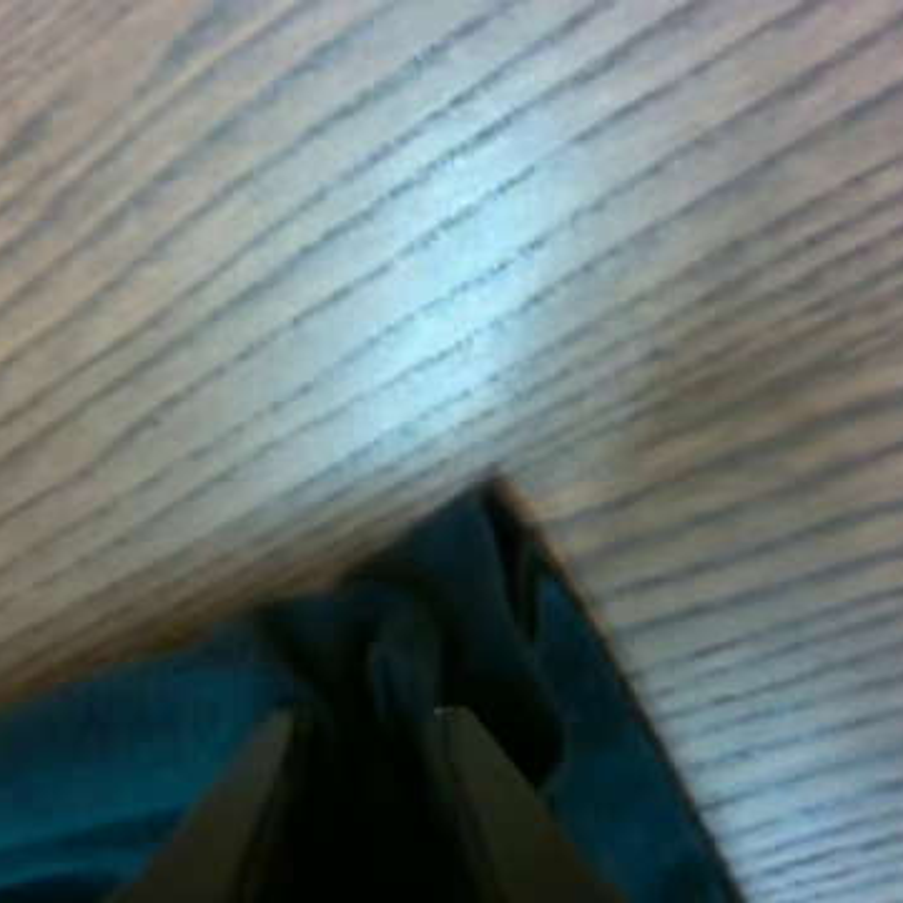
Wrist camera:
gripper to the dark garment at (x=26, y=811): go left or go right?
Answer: left
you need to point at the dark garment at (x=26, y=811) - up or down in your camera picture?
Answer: down
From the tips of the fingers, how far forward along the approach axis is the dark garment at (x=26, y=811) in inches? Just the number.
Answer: 2.7
